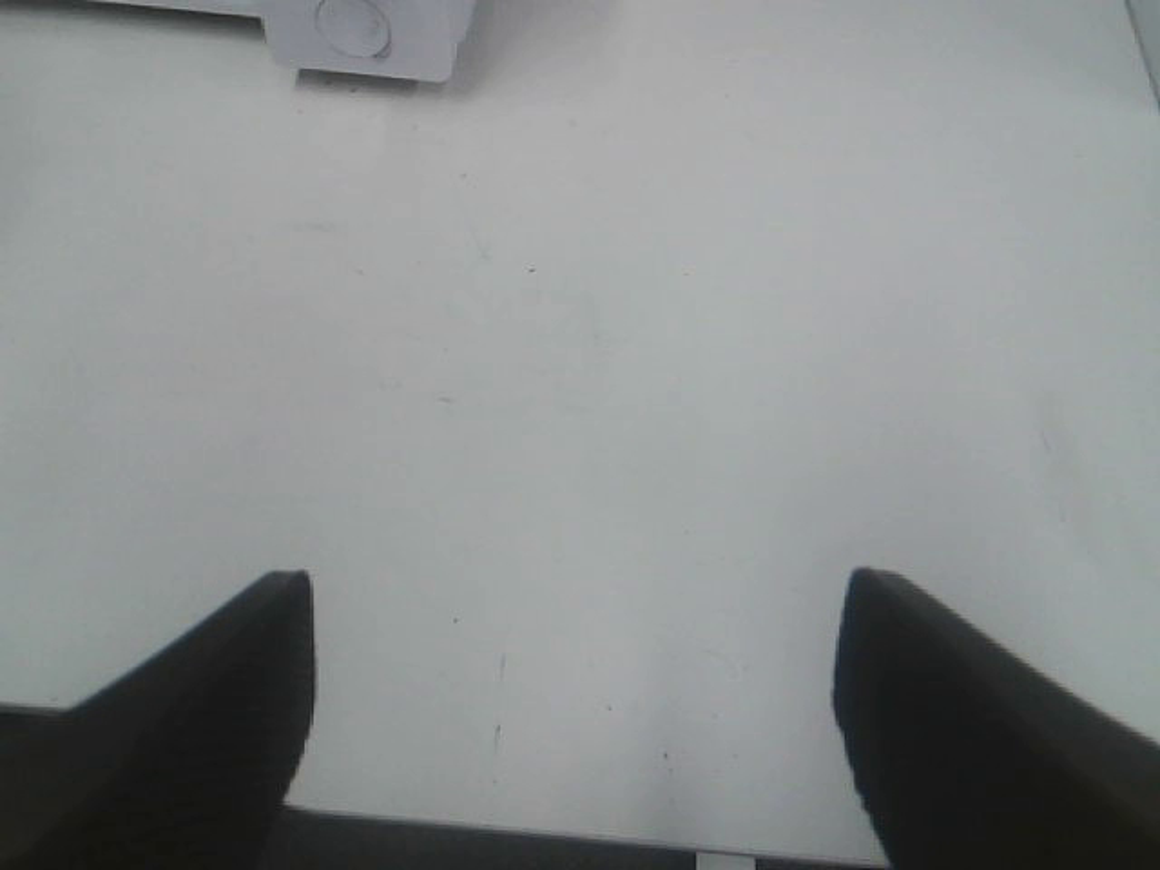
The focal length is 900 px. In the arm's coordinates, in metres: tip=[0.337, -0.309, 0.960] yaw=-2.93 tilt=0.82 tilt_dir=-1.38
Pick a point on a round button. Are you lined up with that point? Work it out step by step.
Round button: at (356, 28)
Spot straight below the gripper: (545, 766)
Offset right in the image ≈ -0.097 m
Offset up in the image ≈ 0.330 m
Image right, in the arm's axes = (cos(yaw), sin(yaw)) = (cos(-2.93), sin(-2.93)) = (-0.978, -0.210)
Image up, in the arm's axes = (-sin(yaw), cos(yaw)) = (0.210, -0.978)
Move = offset right × image right + offset up × image up = -0.097 × (-0.978, -0.210) + 0.330 × (0.210, -0.978) = (0.164, -0.302) m
New position = tip + move = (0.337, -0.309) + (0.164, -0.302) = (0.501, -0.611) m
Distance to move = √(0.164² + (-0.302)²) = 0.344 m
Lined up (within 0.02 m)? 0.344 ≥ 0.02, so no
